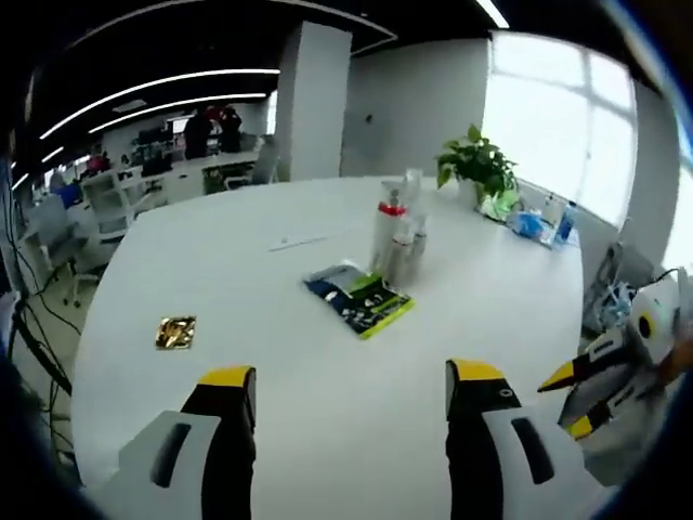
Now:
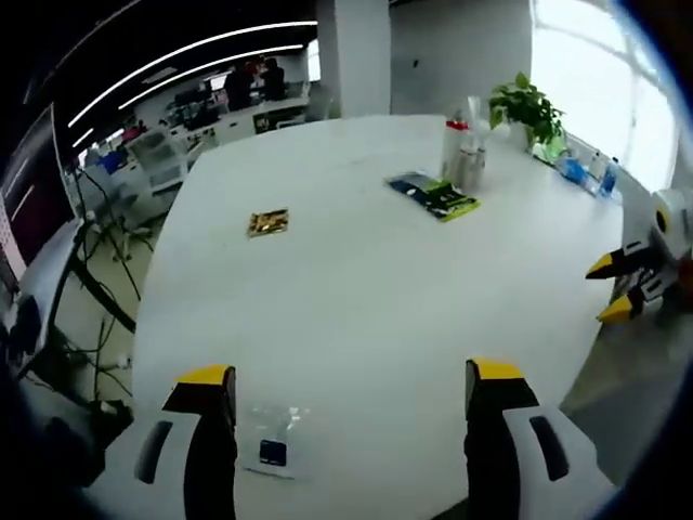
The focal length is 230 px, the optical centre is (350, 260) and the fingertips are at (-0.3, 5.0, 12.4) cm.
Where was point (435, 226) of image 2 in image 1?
[353, 346]
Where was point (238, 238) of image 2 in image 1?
[148, 348]
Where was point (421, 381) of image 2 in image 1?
out of view
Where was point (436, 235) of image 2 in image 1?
[353, 357]
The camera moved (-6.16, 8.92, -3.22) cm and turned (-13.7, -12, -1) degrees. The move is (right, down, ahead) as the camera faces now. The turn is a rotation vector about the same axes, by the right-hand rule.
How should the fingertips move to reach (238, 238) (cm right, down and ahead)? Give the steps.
Match in image 1: (148, 348)
Lens distortion: too large to triangulate
Estimated depth ≈ 31.3 cm
Right of the camera ≈ -16.6 cm
Down from the camera ≈ -3.2 cm
Offset = (right, down, depth) - fingertips = (-16.6, -3.2, 31.3) - (-0.3, 5.0, 12.4) = (-16.3, -8.2, 18.9) cm
Between the fingers? no
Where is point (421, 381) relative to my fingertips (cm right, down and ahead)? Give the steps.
Match in image 1: out of view, so can't triangulate
Estimated depth ≈ 16.8 cm
Right of the camera ≈ 6.0 cm
Down from the camera ≈ 10.3 cm
Offset = (right, down, depth) - fingertips = (6.0, 10.3, 16.8) - (-0.3, 5.0, 12.4) = (6.3, 5.3, 4.4) cm
Between the fingers? no
